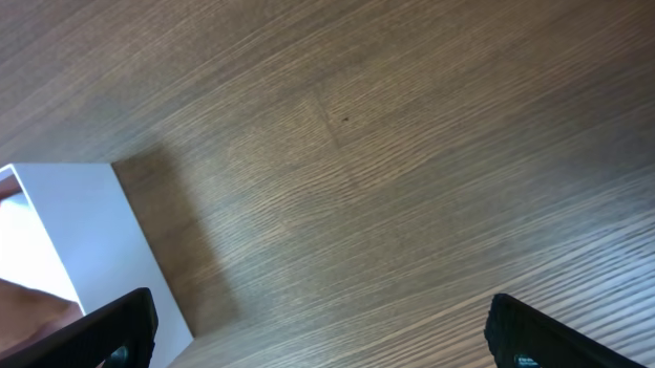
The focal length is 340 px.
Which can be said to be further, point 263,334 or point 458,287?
point 263,334

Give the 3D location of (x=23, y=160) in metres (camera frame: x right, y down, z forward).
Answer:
(-0.309, -0.023, 0.342)

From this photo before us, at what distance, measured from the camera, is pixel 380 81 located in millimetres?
290

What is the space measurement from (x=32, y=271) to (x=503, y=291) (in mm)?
387

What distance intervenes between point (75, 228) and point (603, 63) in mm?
430

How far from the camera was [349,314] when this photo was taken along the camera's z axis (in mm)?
307

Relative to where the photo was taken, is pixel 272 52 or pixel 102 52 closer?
pixel 272 52

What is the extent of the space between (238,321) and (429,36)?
1.009 feet

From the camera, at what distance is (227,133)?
31.2 centimetres

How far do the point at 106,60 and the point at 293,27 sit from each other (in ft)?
0.608

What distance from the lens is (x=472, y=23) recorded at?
27.7cm

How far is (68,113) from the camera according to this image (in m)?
0.332

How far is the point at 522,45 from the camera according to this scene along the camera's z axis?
0.273 m

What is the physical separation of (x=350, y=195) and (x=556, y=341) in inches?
9.19

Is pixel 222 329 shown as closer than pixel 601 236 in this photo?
No

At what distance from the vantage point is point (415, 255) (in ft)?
0.969

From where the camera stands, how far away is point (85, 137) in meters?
0.331

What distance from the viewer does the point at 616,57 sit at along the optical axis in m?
0.264

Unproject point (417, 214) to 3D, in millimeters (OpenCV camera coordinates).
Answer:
(77, 26, 293)

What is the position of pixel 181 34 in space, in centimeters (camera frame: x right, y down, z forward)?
(-13.5, -13.9, 31.2)

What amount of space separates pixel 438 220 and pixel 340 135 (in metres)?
0.111
